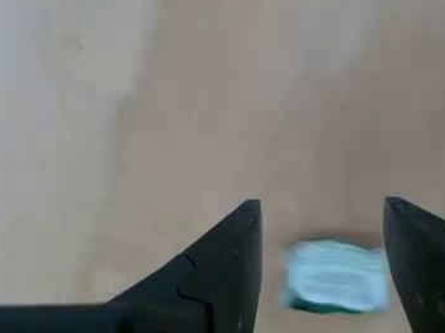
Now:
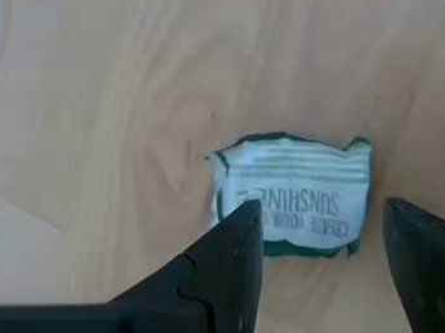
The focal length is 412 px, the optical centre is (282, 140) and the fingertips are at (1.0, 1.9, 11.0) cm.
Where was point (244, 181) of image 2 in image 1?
[305, 270]
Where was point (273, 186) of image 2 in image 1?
[325, 270]
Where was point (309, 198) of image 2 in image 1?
[348, 279]
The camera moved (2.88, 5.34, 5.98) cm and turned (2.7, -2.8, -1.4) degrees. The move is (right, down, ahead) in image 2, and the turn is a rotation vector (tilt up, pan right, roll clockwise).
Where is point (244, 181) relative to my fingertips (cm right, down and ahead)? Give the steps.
In image 1: (305, 270)
Lens distortion: small
Without the rotation = (305, 270) rotated by (-2.7, 2.8, 1.4) degrees = (322, 293)
Shift in y = 293 - 181 = 112 px
Pixels from centre = 293 - 140 = 153 px
Depth = (focal length * move down - pixels from centre * move ahead) / shift = (412 * 5.34 - 153 * 5.98) / 112 = (2200.08 - 914.94) / 112 = 1285.14 / 112 = 11.5 cm
Right of the camera = (x - centre x) * depth / focal length = (244 - 282) * 11.5 / 412 = -1.1 cm
Down from the camera = (y - centre y) * depth / focal length = (181 - 140) * 11.5 / 412 = 1.1 cm
Offset = (right, down, depth) - fingertips = (-1.1, 1.1, 11.5) - (1.0, 1.9, 11.0) = (-2.1, -0.8, 0.5) cm
Is that point where the fingertips would close? maybe
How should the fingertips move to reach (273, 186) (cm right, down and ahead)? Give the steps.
In image 1: (325, 270)
Lens distortion: small
Without the rotation = (325, 270) rotated by (-2.7, 2.8, 1.4) degrees = (343, 294)
Shift in y = 294 - 186 = 108 px
Pixels from centre = 294 - 140 = 154 px
Depth = (focal length * move down - pixels from centre * move ahead) / shift = (412 * 5.34 - 154 * 5.98) / 108 = (2200.08 - 920.92) / 108 = 1279.16 / 108 = 11.8 cm
Right of the camera = (x - centre x) * depth / focal length = (273 - 282) * 11.8 / 412 = -0.3 cm
Down from the camera = (y - centre y) * depth / focal length = (186 - 140) * 11.8 / 412 = 1.3 cm
Offset = (right, down, depth) - fingertips = (-0.3, 1.3, 11.8) - (1.0, 1.9, 11.0) = (-1.3, -0.6, 0.8) cm
Is that point where the fingertips would close? maybe
